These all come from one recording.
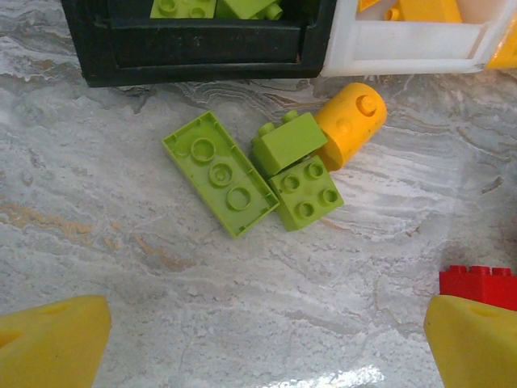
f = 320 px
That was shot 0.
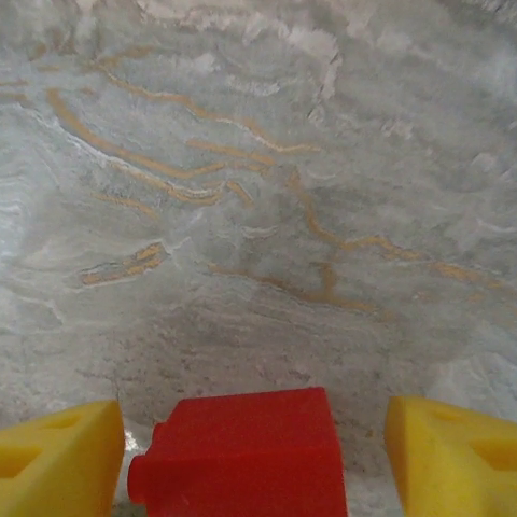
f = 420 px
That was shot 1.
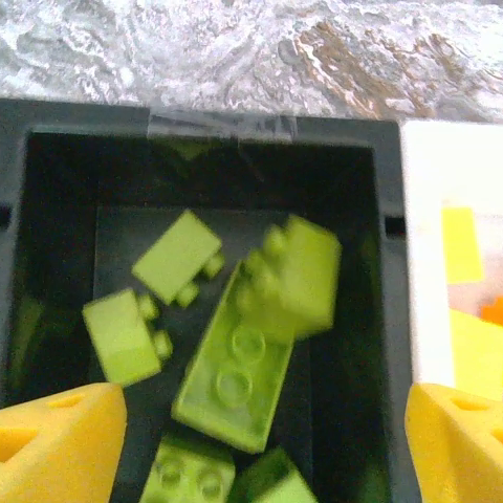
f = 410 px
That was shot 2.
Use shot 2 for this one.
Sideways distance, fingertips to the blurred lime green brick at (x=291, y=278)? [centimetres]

right by 0.9

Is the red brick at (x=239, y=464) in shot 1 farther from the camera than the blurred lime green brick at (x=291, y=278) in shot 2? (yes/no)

No.

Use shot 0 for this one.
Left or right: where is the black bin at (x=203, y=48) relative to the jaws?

left

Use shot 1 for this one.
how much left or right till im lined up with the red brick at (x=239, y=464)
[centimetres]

left by 0.3

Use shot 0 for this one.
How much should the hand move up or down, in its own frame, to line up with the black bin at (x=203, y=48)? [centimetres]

up by 6.9

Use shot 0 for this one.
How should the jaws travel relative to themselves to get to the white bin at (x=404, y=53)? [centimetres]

right by 8.1, up by 6.7, forward by 13.5

